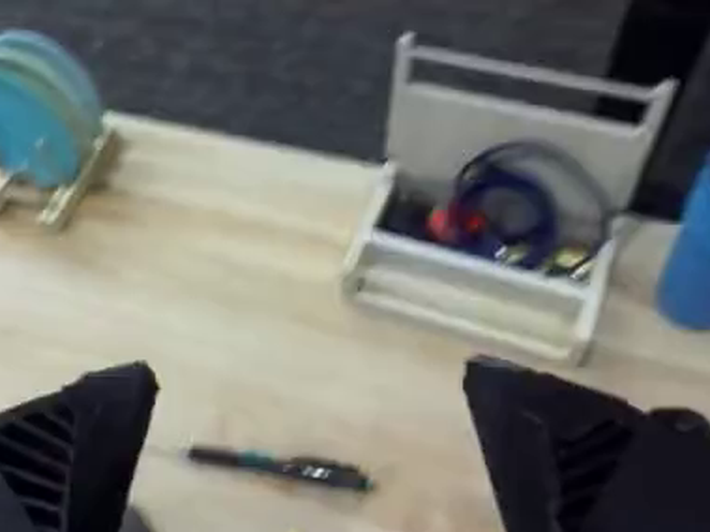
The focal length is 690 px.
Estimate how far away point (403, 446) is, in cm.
48.2
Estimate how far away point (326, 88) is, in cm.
199.1
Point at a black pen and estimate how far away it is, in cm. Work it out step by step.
Location: (308, 469)
Endpoints: (190, 448), (369, 480)
Apparent size = √((369 − 190)² + (480 − 448)²) = 182 px
Actual size ≈ 12.8 cm
Distance from the camera = focal length × actual size ÷ apparent size = 690 × 12.8 ÷ 182 = 48.5 cm
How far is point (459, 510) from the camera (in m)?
0.456
